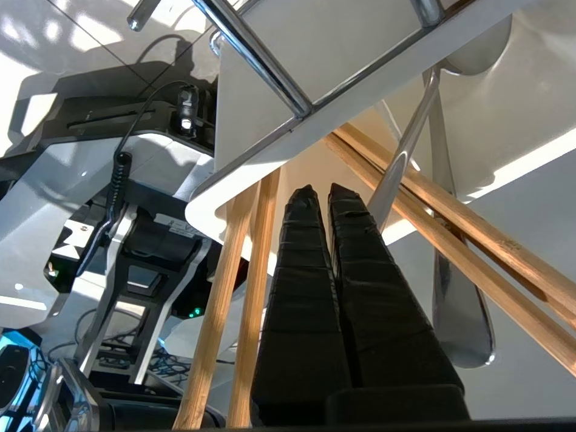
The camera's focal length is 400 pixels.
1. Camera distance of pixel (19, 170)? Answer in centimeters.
55.1 centimeters
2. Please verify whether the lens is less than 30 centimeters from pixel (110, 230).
no
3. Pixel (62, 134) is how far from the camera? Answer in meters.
0.530 meters
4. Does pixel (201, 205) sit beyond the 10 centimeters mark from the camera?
yes
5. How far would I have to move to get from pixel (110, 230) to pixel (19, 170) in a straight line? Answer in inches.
6.7 inches
